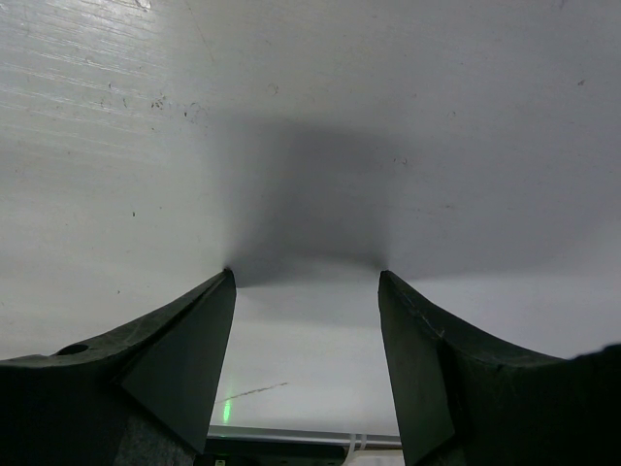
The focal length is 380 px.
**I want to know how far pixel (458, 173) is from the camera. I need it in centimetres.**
Around 11.5 centimetres.

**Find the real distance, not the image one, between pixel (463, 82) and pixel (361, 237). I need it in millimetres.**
Just about 60 millimetres.

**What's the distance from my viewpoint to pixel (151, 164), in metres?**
It's roughly 0.110 metres from the lens.

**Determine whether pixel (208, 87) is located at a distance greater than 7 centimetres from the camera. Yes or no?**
yes

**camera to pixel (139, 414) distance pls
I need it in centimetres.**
Its depth is about 7.3 centimetres.

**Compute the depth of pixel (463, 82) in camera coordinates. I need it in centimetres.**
9.4 centimetres or so.

